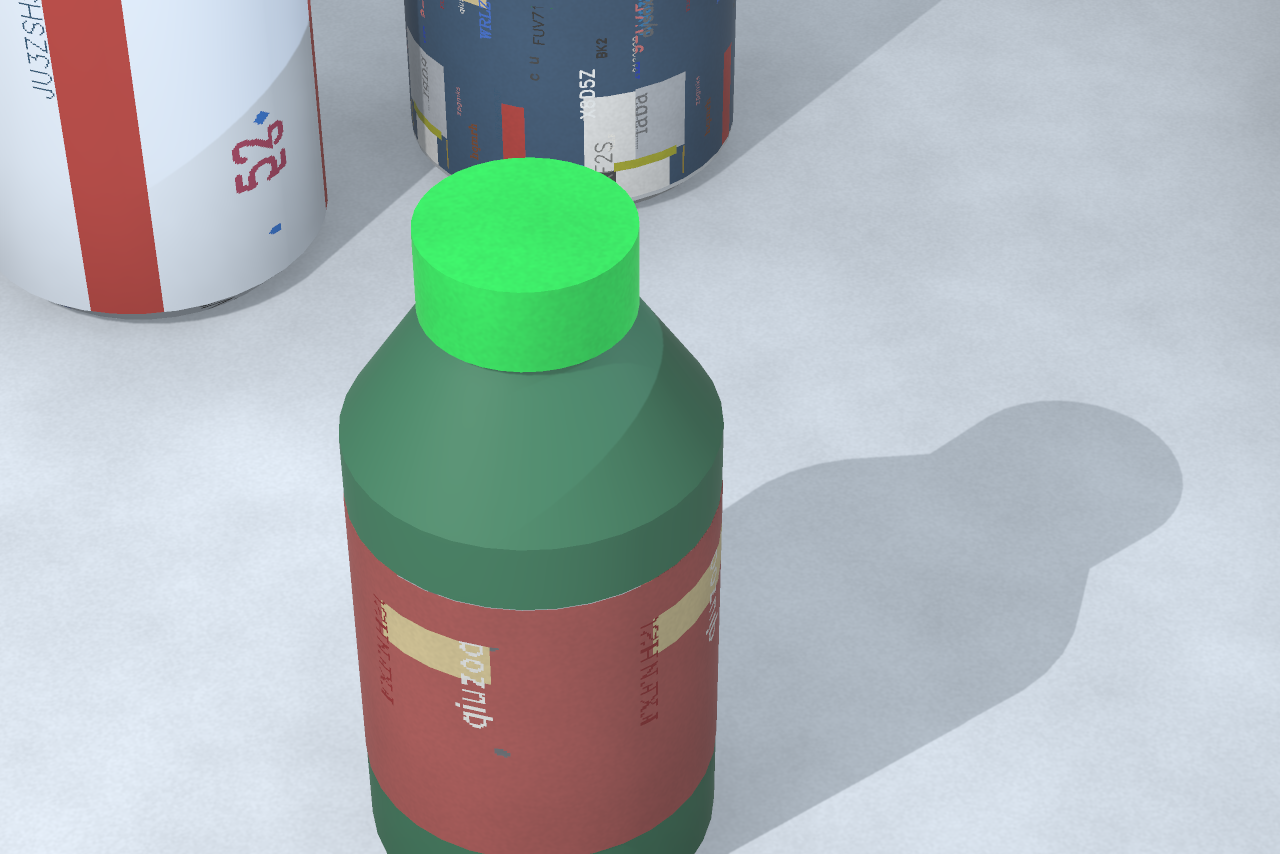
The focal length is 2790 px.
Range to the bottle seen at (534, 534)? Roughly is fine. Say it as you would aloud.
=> thirty-seven centimetres
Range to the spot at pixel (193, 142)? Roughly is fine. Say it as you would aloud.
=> fifty centimetres
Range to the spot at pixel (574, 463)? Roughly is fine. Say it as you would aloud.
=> thirty-seven centimetres
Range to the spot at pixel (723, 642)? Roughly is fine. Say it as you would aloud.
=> forty-six centimetres
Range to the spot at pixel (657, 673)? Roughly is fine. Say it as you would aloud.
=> thirty-nine centimetres
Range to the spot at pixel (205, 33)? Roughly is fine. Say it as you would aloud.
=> forty-nine centimetres
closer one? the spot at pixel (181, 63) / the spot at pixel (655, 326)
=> the spot at pixel (655, 326)
